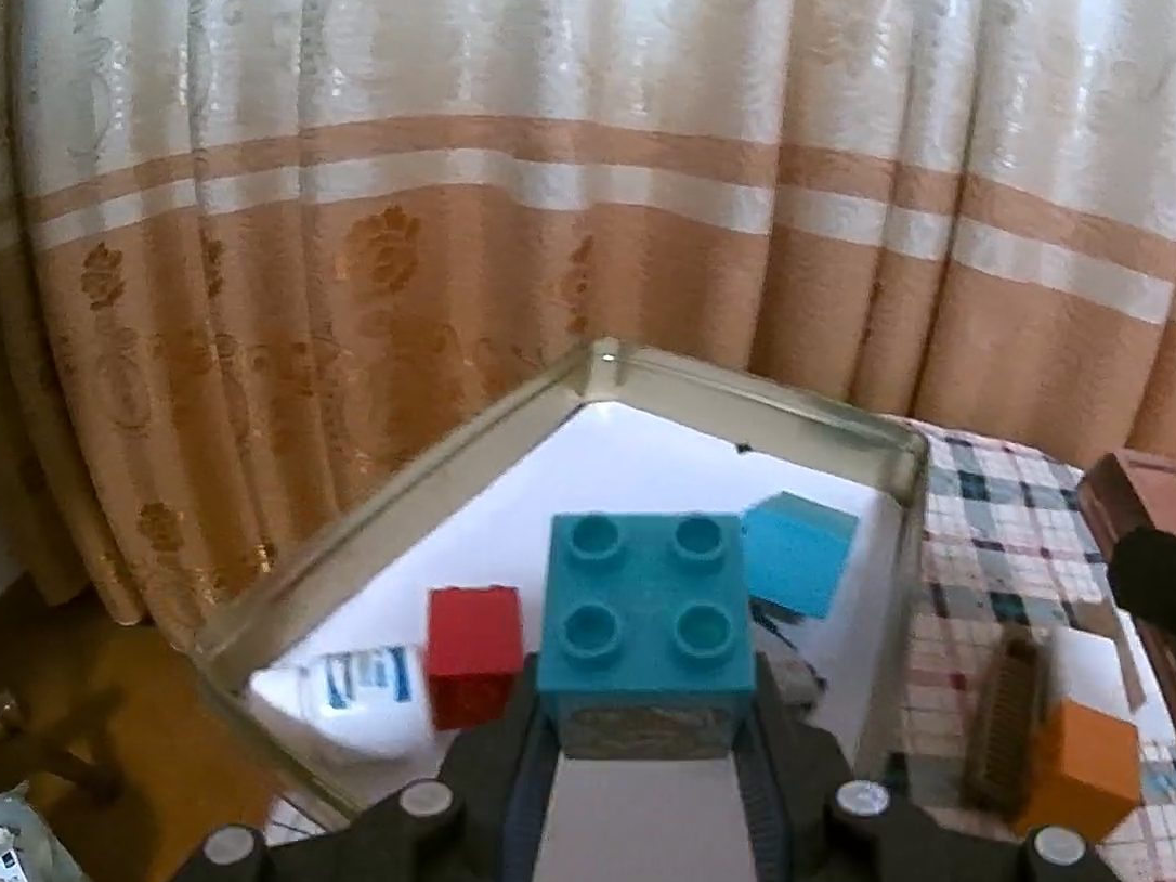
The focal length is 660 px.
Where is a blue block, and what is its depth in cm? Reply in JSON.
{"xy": [647, 668], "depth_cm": 9.1}
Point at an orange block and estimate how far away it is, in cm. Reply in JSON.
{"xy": [1085, 770], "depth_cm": 17.7}
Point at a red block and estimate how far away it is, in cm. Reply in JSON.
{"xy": [472, 624], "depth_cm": 21.0}
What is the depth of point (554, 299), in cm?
46.2
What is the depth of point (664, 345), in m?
0.526
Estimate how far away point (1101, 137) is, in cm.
33.6
